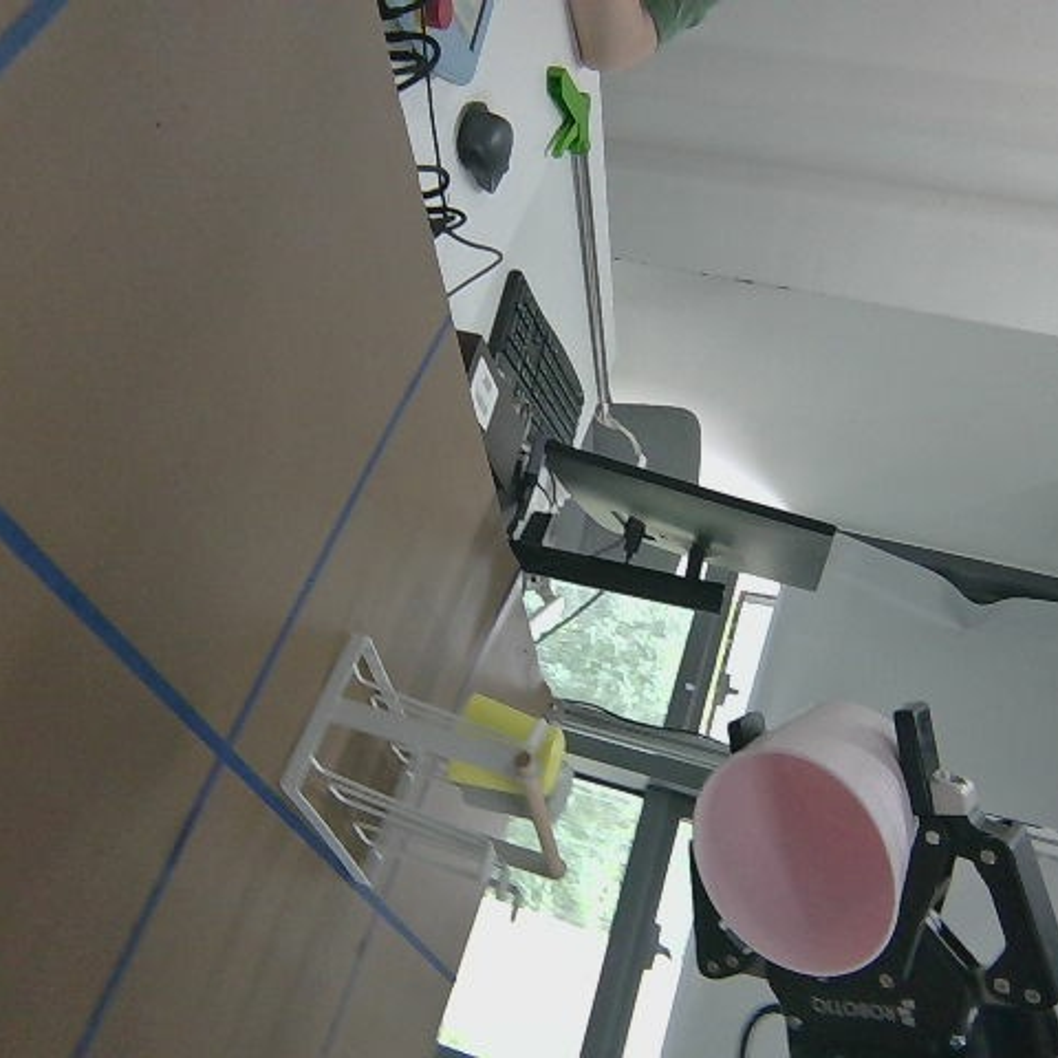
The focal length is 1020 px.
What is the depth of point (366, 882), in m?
0.774
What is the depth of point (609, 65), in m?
1.282
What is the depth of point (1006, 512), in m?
2.801
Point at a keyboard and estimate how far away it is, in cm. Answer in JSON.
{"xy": [525, 347], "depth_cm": 122.9}
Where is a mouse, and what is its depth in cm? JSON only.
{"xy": [486, 133], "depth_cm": 98.7}
